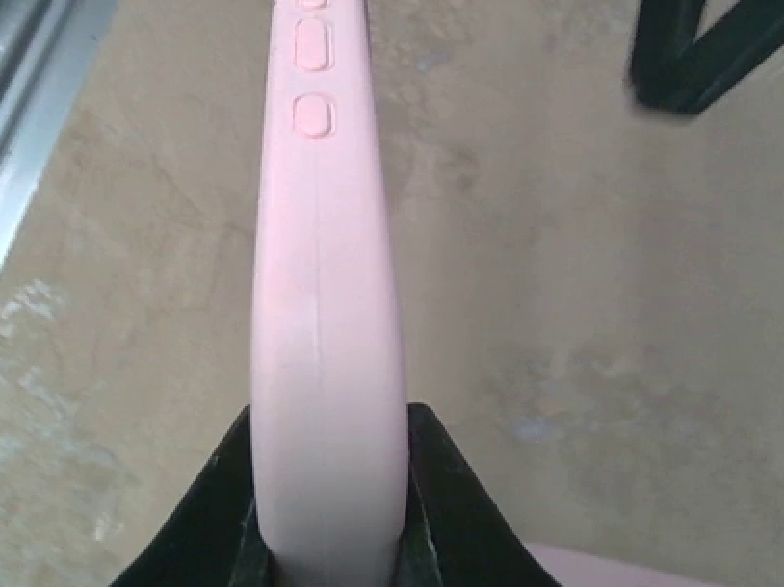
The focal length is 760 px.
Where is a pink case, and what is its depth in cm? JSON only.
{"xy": [328, 408], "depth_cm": 5.4}
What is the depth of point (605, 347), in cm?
42.2
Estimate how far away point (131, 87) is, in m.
0.404
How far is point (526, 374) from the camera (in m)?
0.400
